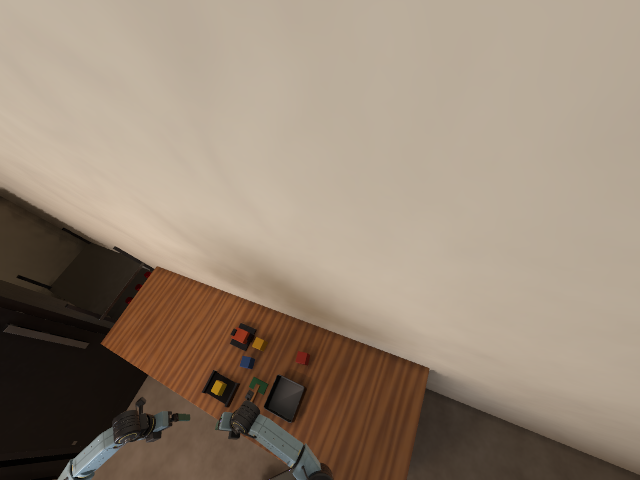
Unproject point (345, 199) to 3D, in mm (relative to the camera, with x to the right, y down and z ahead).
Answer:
(34, -54, 364)

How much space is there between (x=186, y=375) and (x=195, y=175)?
1372mm

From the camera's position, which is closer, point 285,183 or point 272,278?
point 285,183

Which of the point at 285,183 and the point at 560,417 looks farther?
the point at 560,417

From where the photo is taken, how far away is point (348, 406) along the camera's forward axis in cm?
117.8

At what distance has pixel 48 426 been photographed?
72.66 inches

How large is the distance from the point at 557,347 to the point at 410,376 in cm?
78.7

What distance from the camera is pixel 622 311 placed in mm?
336

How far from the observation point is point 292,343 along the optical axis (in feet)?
4.556

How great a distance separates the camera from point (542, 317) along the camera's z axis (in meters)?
0.426

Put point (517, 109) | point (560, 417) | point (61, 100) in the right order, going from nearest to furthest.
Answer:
point (517, 109) < point (61, 100) < point (560, 417)

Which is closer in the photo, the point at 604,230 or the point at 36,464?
the point at 604,230

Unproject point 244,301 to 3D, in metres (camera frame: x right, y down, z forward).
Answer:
(-0.443, 0.361, 1.595)

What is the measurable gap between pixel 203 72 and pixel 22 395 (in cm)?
250.9

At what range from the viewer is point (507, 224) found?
0.288m

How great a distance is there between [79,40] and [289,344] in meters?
1.329

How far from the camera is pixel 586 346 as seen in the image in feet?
1.478

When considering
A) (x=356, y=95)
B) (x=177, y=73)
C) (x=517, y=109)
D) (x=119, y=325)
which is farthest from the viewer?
(x=119, y=325)

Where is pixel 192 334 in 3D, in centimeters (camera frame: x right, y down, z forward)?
(-73.7, 54.6, 157.0)

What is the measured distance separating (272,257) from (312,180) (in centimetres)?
38.9

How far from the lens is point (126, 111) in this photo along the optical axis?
0.390 metres

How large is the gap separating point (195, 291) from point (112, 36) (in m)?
1.651

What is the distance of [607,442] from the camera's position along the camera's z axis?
3.422ft
